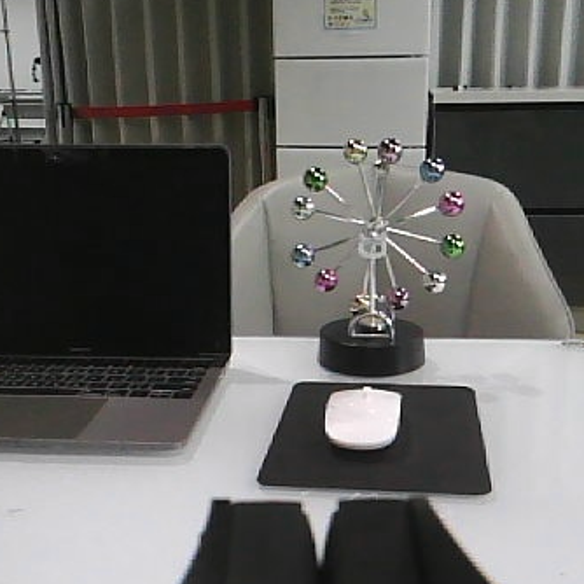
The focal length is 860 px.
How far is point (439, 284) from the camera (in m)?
0.82
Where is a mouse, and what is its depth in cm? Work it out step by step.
Pixel: (364, 417)
Endpoints: (325, 414), (398, 422)
Size in pixels = sqrt((398 - 325)^2 + (422 - 414)^2) = 73 px
Physical size: about 5.7 cm
Distance = focal length * physical size / size in pixels = 860 * 5.7 / 73 = 67.2 cm
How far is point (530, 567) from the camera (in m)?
0.50
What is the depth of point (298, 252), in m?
0.83
